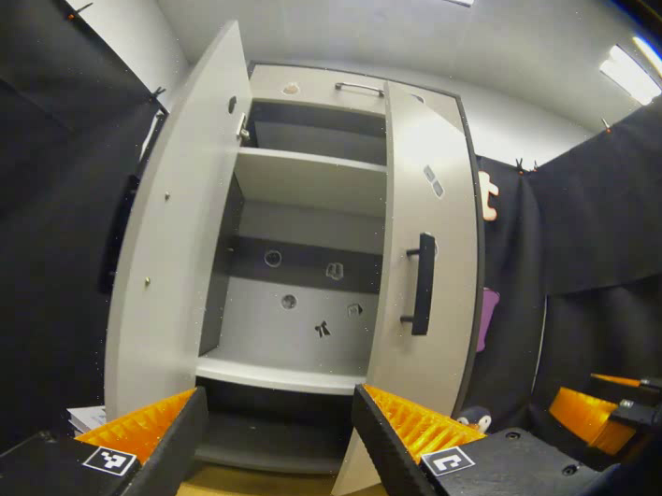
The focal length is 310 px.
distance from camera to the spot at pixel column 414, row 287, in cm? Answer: Around 41.6 cm.
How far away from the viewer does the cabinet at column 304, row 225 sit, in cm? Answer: Around 72.0 cm.
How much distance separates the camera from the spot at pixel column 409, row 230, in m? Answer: Around 0.427 m.
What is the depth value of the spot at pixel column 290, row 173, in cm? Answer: Around 57.0 cm.
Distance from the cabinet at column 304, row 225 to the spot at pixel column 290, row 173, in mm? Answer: Around 185 mm.
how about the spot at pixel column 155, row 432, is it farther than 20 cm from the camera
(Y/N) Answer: N.
